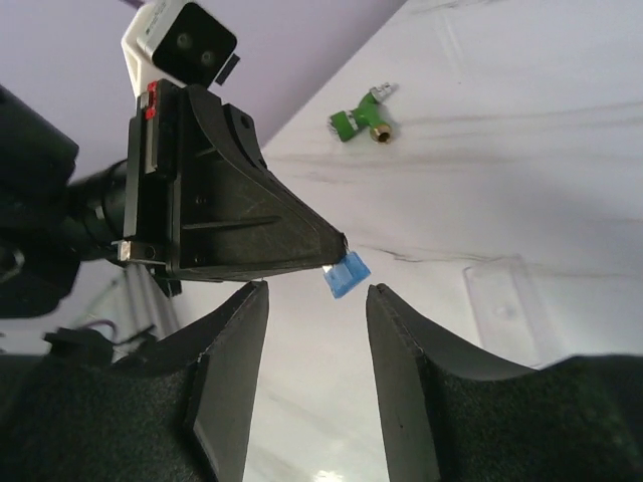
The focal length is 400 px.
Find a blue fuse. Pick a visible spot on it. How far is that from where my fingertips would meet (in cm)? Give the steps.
Where the fingertips would meet: pixel (309, 291), depth ≈ 14.9 cm
Blue fuse: pixel (343, 276), depth ≈ 16.5 cm
Forward = object depth − fingertip depth = 16.5 − 14.9 = 1.6 cm
Right of the fingertips ≈ 1.3 cm
Down from the fingertips ≈ -0.4 cm
Total distance = √(forward² + right² + down²) = √(1.6² + 1.3² + (-0.4)²) = 2.1 cm
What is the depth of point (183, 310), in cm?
59.2
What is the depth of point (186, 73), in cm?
22.5
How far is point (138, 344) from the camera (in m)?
0.553
